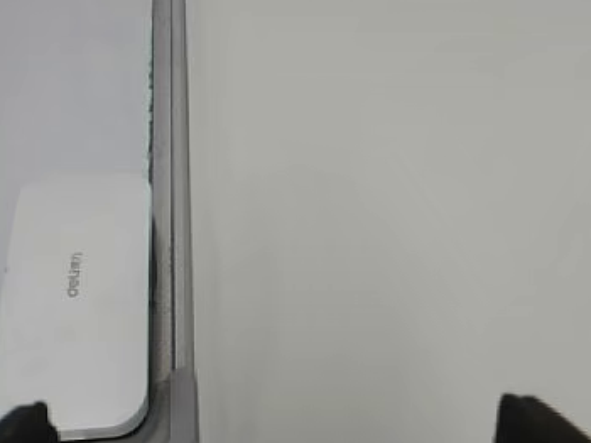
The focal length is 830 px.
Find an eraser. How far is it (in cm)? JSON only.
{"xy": [75, 303], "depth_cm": 33.6}
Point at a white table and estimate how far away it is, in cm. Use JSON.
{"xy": [412, 212], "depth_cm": 41.1}
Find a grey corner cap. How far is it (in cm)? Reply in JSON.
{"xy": [159, 442], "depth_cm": 32.9}
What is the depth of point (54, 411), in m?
0.313
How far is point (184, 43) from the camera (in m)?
0.478
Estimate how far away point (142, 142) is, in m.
0.429
